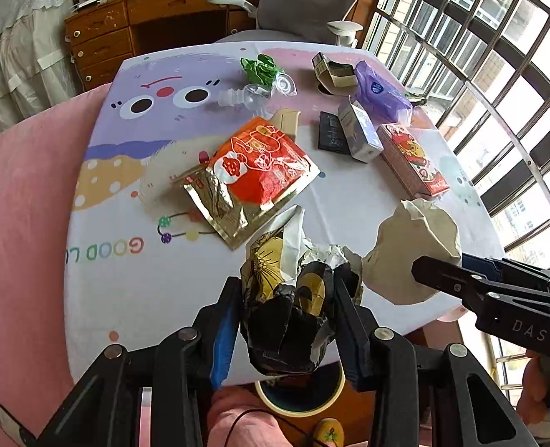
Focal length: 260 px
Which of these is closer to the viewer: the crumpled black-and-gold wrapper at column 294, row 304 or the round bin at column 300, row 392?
The crumpled black-and-gold wrapper.
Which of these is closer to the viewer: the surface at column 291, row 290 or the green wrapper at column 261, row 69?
The surface at column 291, row 290.
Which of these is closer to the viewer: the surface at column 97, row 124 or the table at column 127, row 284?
The table at column 127, row 284.
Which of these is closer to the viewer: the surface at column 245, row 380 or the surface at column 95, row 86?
The surface at column 245, row 380.
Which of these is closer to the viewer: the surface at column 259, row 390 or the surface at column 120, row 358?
The surface at column 120, row 358.
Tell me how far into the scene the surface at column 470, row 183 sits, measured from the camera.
0.382 m.
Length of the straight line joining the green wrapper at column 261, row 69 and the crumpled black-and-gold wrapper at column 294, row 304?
0.423 m.
